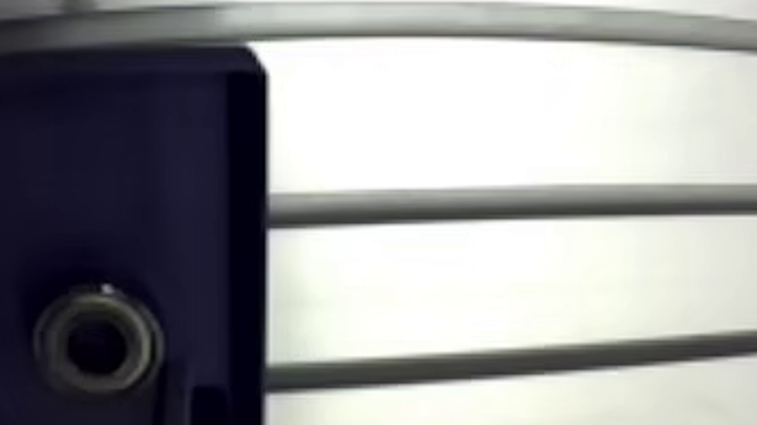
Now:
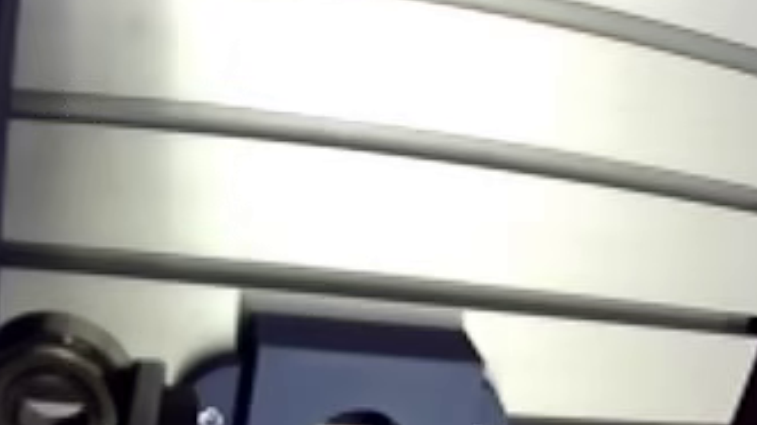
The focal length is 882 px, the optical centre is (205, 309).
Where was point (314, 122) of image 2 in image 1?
[556, 345]
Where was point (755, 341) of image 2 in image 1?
out of view
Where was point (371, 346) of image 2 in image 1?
out of view
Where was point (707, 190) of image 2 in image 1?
out of view
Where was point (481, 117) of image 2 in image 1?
[709, 315]
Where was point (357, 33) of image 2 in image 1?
[601, 259]
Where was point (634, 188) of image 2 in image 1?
out of view
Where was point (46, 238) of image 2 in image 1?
out of view
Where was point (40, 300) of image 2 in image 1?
out of view
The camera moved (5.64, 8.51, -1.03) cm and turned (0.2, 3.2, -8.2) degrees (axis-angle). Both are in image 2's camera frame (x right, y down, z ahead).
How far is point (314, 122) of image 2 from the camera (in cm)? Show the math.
Match in image 1: (556, 345)
Lens distortion: too large to triangulate
Depth ≈ 27.0 cm
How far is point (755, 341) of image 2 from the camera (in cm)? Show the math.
Match in image 1: out of view, so can't triangulate
Depth ≈ 29.9 cm
